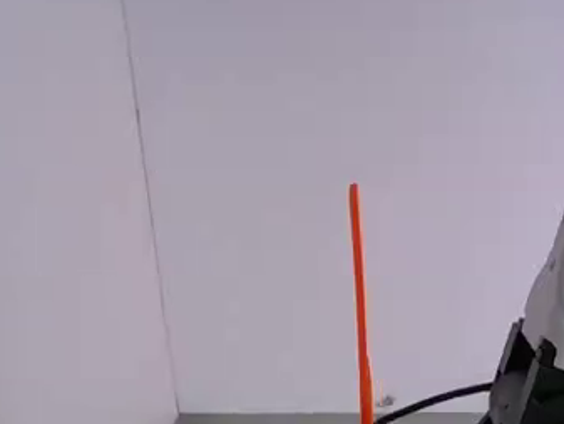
the spot at pixel (307,392) z-depth - 93 cm
the spot at pixel (536,94)-the spot at pixel (407,396) closer to camera - The spot at pixel (536,94)
distance from camera to the spot at pixel (355,155) - 81 cm
depth reading for the spot at pixel (377,376) - 90 cm
the spot at pixel (303,128) depth (from camera) - 81 cm
camera range to the spot at pixel (323,381) - 92 cm
